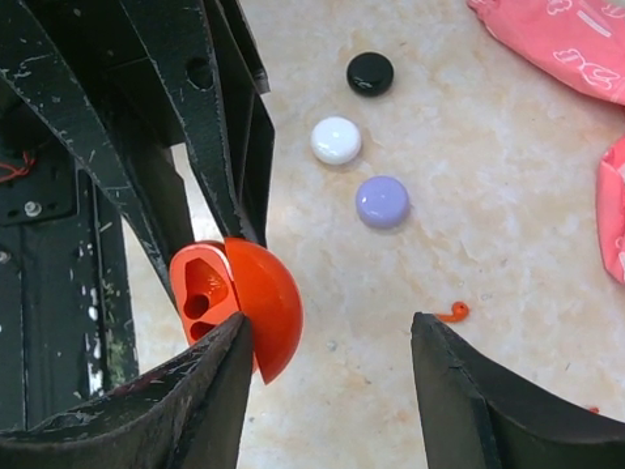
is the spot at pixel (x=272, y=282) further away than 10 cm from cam yes
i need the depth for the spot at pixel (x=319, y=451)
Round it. about 41 cm
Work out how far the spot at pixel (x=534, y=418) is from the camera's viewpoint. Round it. about 7 cm
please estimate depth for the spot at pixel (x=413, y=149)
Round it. about 51 cm
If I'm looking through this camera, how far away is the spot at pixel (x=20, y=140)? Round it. about 49 cm
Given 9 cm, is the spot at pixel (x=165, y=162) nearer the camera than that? no
